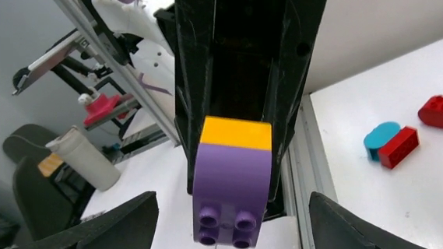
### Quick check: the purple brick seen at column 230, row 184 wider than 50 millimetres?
No

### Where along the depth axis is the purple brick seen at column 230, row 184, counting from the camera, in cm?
Roughly 12.6 centimetres from the viewpoint.

